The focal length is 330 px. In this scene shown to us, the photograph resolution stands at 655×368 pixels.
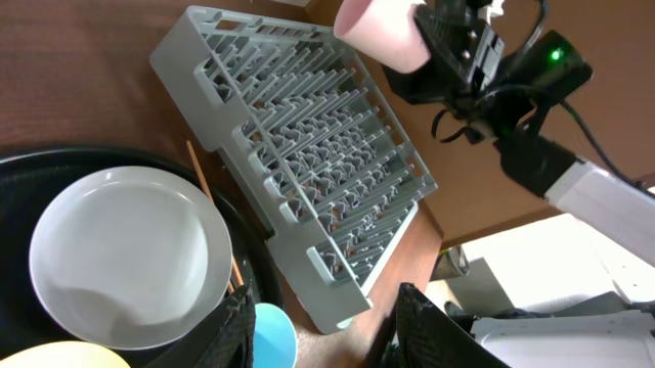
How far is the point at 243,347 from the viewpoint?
0.083 meters

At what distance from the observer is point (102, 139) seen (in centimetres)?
37.6

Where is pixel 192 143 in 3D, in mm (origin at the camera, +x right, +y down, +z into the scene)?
(-190, -58, 465)

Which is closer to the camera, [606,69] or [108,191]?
[108,191]

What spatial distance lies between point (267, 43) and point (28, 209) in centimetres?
44.8

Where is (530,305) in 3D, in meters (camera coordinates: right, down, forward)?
(1.472, 0.877, 2.395)

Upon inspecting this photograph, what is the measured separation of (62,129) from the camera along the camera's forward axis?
0.349m

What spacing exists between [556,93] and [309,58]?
0.494 metres

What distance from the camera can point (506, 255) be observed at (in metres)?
2.342

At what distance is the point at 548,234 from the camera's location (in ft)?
7.066

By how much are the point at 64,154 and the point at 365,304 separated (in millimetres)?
374

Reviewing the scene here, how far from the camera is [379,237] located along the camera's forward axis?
1.904ft

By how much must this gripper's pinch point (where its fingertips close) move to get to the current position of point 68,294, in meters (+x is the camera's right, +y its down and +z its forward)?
(-0.226, 0.063, 0.192)

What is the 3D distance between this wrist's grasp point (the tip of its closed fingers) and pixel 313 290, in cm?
38.7

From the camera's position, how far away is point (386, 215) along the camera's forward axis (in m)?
0.718

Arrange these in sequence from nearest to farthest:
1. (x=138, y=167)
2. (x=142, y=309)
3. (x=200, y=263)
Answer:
(x=142, y=309) < (x=138, y=167) < (x=200, y=263)

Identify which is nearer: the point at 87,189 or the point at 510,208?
the point at 87,189

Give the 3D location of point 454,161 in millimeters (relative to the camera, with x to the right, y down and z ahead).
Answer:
(327, -61, 856)

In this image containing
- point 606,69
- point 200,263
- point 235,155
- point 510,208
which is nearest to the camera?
point 200,263

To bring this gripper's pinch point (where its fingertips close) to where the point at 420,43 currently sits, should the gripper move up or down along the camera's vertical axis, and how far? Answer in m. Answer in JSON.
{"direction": "up", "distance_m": 0.166}

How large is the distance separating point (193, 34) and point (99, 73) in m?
0.125

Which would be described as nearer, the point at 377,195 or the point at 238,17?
the point at 238,17

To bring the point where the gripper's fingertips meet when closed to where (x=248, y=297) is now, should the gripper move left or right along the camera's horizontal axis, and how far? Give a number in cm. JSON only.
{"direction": "left", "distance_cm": 2.1}

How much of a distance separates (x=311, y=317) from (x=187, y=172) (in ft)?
0.873

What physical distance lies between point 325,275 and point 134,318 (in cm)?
22.8

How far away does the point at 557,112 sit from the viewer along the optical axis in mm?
712

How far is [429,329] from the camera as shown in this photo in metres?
0.067
